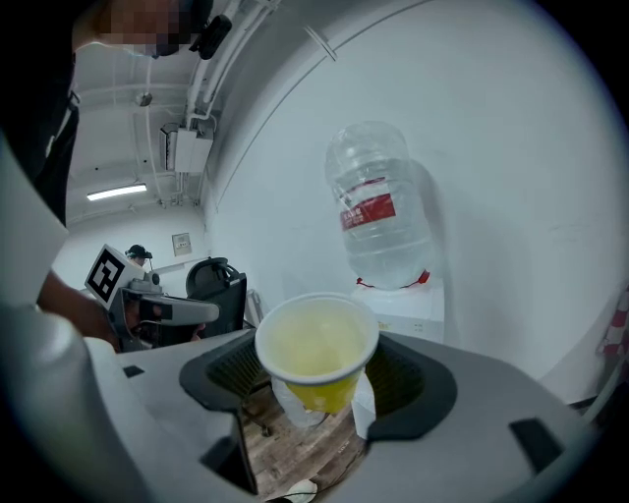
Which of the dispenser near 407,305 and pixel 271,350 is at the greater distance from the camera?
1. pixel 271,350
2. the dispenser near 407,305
2
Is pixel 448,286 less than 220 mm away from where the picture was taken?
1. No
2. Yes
1
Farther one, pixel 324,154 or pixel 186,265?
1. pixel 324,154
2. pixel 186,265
2
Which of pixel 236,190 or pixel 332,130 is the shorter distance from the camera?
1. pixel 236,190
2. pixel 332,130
2
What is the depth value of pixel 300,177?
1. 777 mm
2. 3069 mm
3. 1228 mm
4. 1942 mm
1
